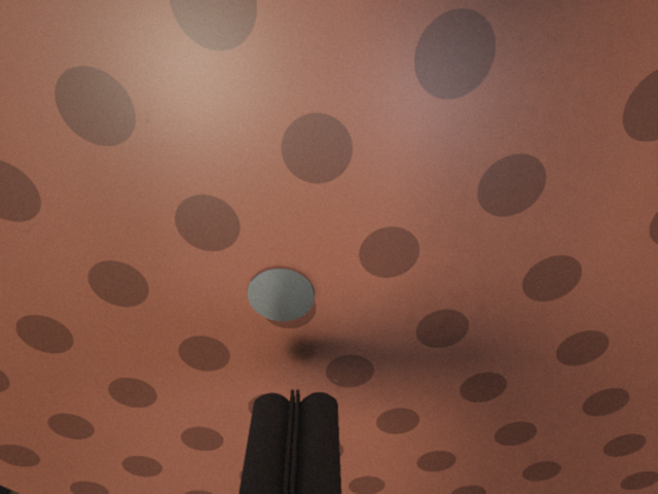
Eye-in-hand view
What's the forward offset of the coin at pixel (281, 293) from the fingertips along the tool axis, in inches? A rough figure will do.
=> Roughly 1 in.
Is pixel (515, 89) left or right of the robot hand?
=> right
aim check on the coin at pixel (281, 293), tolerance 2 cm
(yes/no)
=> No
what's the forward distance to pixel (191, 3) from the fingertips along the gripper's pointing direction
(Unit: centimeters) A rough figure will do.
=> Close to 3 cm.
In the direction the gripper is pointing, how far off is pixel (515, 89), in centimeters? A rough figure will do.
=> Estimated 3 cm.
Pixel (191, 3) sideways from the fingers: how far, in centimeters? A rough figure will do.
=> Probably 2 cm left.
